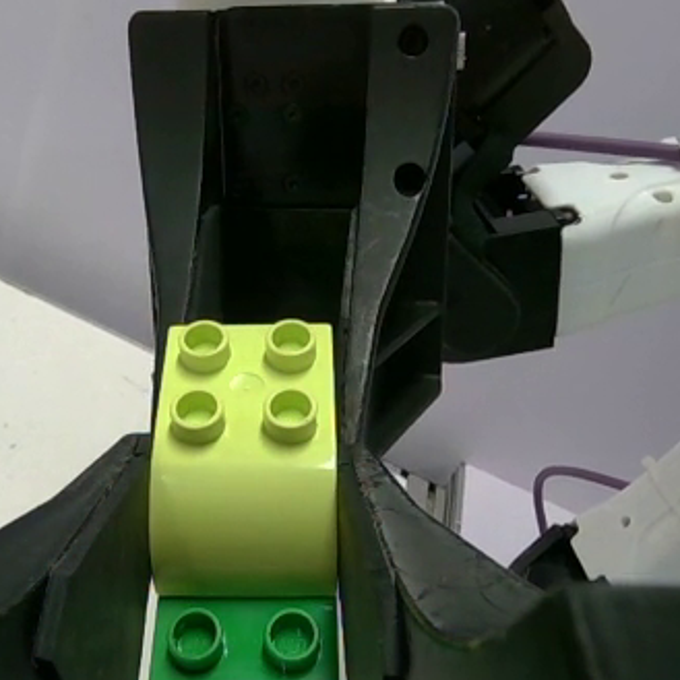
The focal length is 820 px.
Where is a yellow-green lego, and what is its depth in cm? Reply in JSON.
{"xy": [242, 468], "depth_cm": 13.6}
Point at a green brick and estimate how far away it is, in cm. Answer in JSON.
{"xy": [234, 670], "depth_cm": 13.0}
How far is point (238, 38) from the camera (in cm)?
20.6
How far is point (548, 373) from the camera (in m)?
0.743
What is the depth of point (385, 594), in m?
0.082
